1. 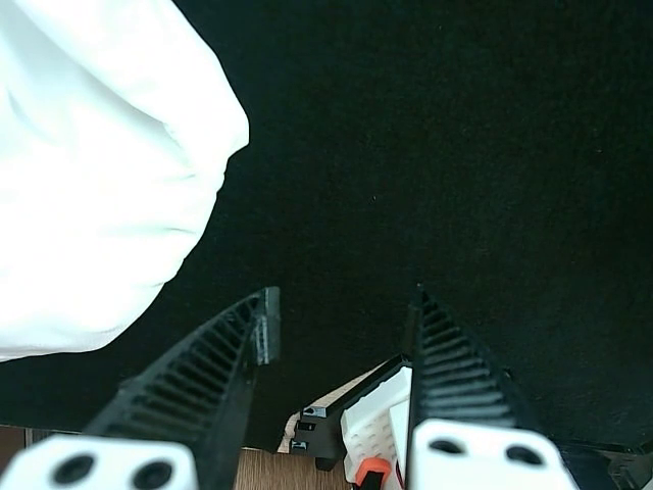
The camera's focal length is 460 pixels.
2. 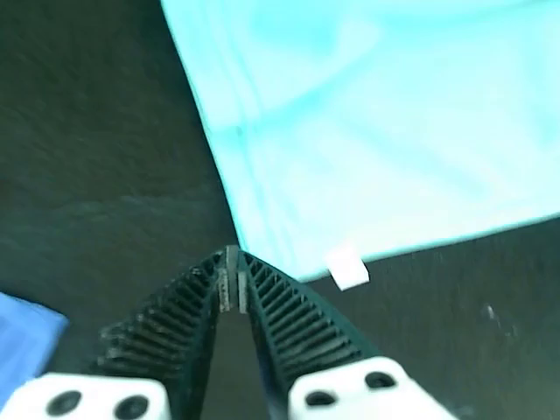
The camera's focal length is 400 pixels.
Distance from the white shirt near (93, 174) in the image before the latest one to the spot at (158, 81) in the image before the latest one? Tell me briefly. Roughly 5.2 cm in a straight line.
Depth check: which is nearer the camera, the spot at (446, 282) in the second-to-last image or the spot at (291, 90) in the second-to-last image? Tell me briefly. The spot at (291, 90) in the second-to-last image, it seems.
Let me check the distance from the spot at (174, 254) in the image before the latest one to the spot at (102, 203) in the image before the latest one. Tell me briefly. About 3.9 cm.
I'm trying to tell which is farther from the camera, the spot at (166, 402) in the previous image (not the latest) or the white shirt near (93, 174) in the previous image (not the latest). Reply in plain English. Looks like the white shirt near (93, 174) in the previous image (not the latest).
